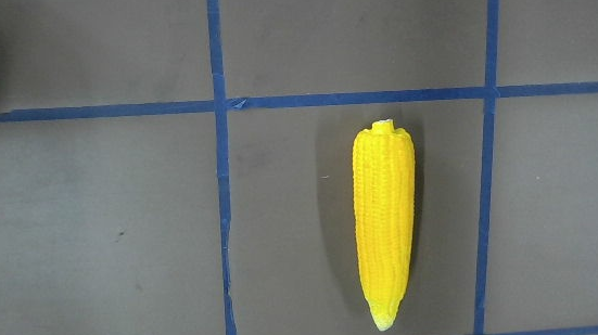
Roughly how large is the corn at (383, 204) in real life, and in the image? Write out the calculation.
True span: about 18.9 cm
Opposite edges: (383, 120), (383, 330)
Span in the image = 330 - 120 = 210 px
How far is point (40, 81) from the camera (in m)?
0.418
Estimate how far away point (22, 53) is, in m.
0.413
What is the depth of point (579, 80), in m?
0.445
